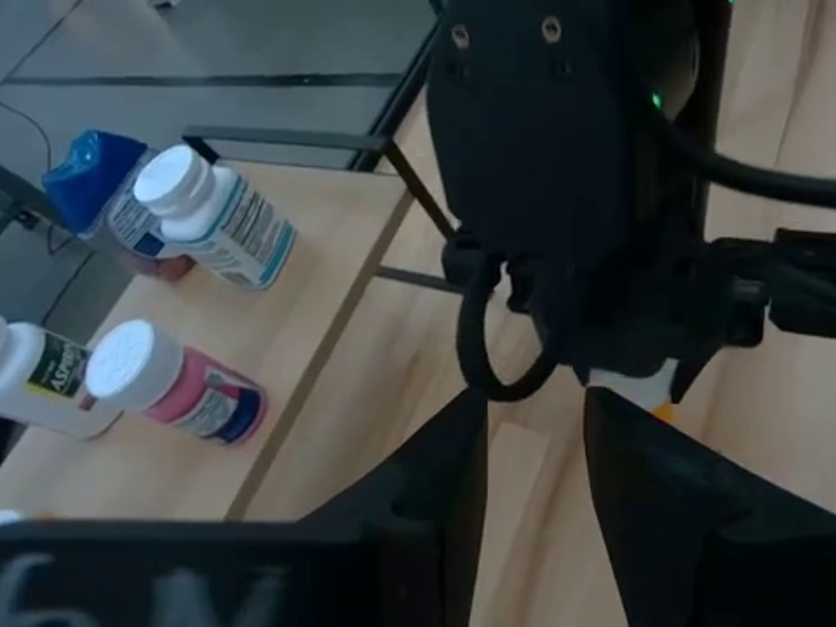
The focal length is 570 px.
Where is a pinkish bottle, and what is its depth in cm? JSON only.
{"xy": [157, 377], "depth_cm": 25.2}
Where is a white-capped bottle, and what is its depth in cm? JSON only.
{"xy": [9, 366], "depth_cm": 29.5}
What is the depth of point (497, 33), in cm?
12.6
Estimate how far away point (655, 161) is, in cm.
14.8
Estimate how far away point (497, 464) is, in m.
0.401
